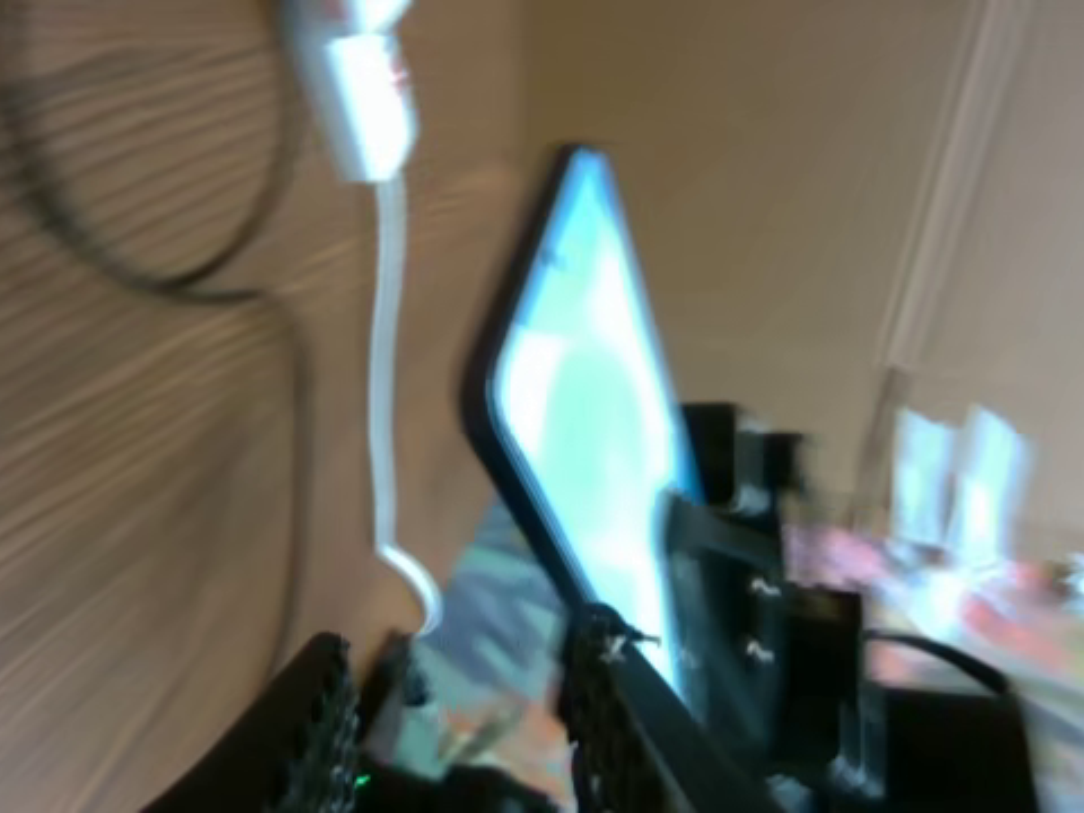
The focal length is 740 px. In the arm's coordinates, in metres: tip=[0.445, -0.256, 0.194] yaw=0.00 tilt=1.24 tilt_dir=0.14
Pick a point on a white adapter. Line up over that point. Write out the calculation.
White adapter: at (351, 55)
Going straight down, the gripper lands: left of the image
Error right in the image ≈ 0.326 m
Error up in the image ≈ 0.118 m
Image right, in the arm's axes = (cos(yaw), sin(yaw)) = (cos(0.00), sin(0.00)) = (1.000, 0.000)
Image up, in the arm's axes = (-sin(yaw), cos(yaw)) = (0.000, 1.000)
Move = error right × image right + error up × image up = 0.326 × (1.000, 0.000) + 0.118 × (0.000, 1.000) = (0.326, 0.118) m
Goal = tip + move = (0.445, -0.256) + (0.326, 0.118) = (0.771, -0.138) m
Distance to move = √(0.326² + 0.118²) = 0.347 m
Already lined up (within 0.02 m)? 0.347 ≥ 0.02, so no
